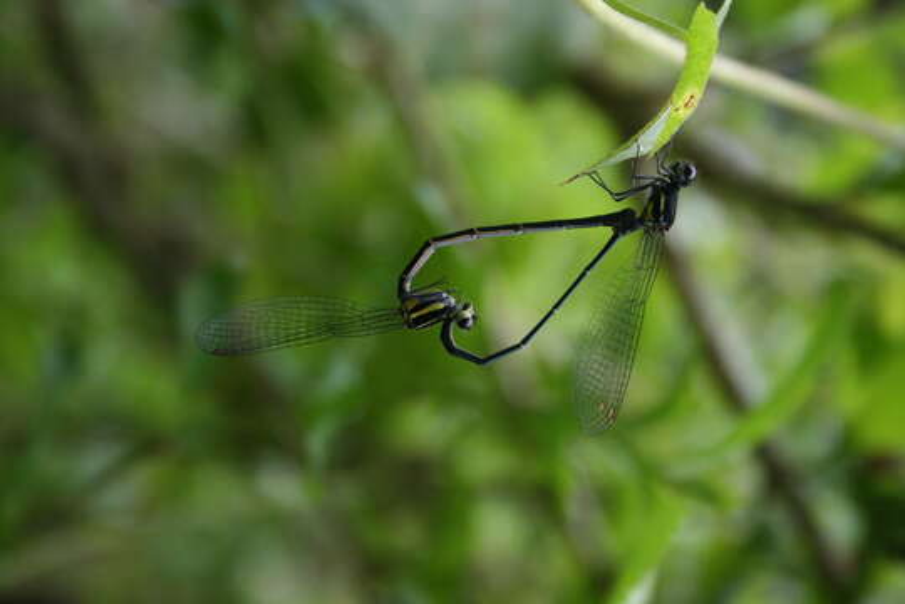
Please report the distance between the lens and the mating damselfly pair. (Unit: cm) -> 14.8
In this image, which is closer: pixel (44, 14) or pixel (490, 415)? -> pixel (490, 415)
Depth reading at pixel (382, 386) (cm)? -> 16.3
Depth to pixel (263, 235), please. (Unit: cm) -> 20.5
